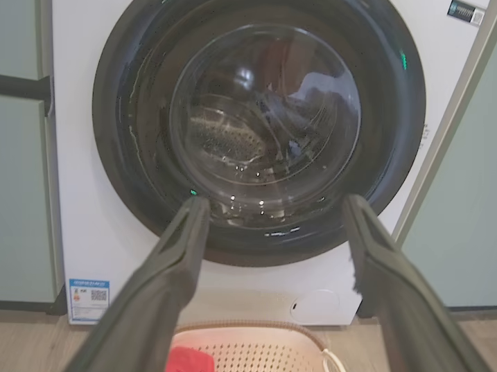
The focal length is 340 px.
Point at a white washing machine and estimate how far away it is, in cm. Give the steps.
Pixel: (262, 42)
Edges: (56, 125), (437, 125)
Size in the image = 437 - 56 = 381 px
True size ~ 59.4 cm
Depth = focal length * true size / size in the image = 340 * 59.4 / 381 = 53.0 cm
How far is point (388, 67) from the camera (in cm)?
49.8
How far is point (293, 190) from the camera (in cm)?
60.5
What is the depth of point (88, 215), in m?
0.549
